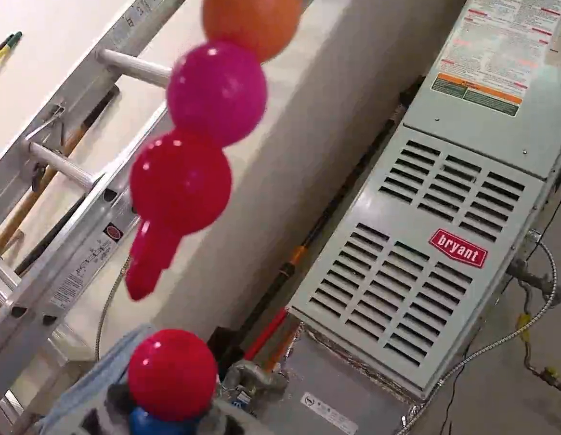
**Question:** The spot at pixel 314,21 — depth?
**Answer:** Approximately 4.3 ft

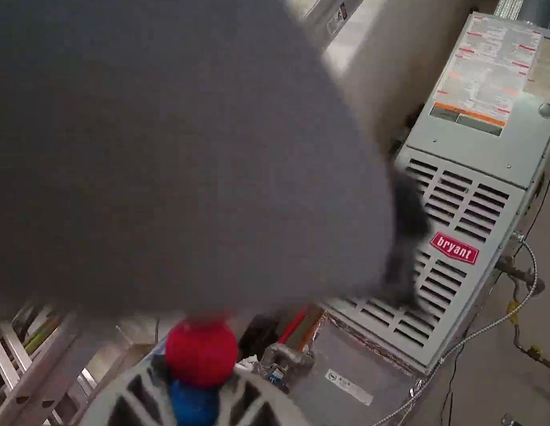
**Question:** The spot at pixel 448,261 — depth?
**Answer:** Approximately 3.3 ft

